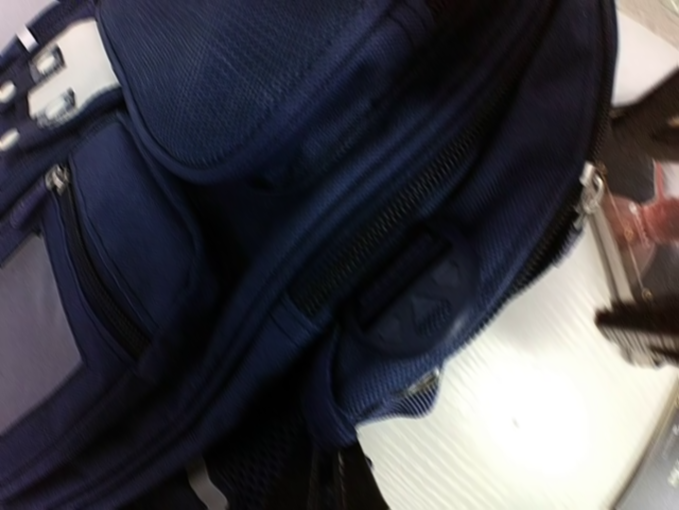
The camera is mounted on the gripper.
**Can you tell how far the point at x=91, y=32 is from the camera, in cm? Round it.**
17

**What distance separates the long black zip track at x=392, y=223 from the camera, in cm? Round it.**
9

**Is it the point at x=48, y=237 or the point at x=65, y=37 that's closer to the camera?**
point at x=48, y=237

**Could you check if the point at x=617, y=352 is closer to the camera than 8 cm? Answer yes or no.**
no

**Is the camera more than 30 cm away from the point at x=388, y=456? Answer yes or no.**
no

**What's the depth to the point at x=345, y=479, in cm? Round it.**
6

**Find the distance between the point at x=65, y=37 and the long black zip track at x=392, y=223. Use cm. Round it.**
25

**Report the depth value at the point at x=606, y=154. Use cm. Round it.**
16

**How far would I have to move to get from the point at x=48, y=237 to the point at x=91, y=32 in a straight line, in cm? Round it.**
14

